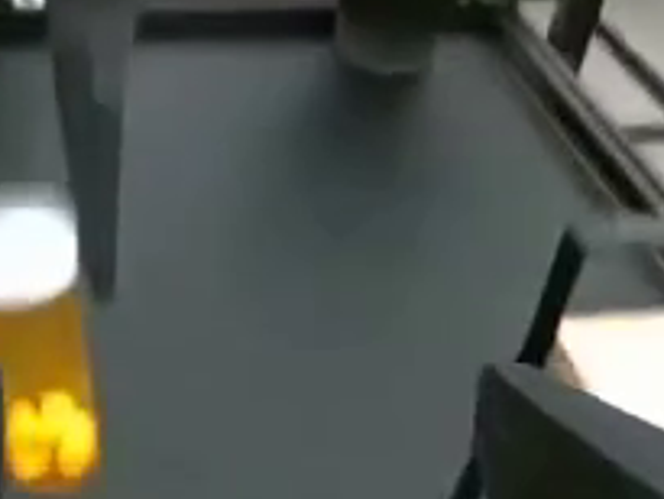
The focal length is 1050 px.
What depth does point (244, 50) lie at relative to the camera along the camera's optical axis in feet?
2.264

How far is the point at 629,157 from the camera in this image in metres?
0.631

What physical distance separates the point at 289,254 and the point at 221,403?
10.9 cm

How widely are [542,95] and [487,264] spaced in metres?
0.178

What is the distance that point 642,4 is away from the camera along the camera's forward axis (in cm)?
289.7

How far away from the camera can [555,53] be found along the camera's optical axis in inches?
28.02

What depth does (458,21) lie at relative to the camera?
2.445 ft

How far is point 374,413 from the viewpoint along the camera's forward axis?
46.5 cm

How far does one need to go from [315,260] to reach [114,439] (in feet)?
0.507

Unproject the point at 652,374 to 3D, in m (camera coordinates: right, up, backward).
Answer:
(0.081, -0.032, -0.294)

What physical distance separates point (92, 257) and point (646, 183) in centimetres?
45.9

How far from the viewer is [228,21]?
703 millimetres

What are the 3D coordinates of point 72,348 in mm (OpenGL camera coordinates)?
(-53, -20, -210)

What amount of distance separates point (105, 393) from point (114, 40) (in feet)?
0.906

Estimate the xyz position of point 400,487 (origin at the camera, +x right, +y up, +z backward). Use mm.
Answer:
(25, -96, -437)

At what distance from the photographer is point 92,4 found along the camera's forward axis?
190 millimetres

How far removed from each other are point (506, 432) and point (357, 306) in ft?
1.359

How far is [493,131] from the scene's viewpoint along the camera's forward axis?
660 mm
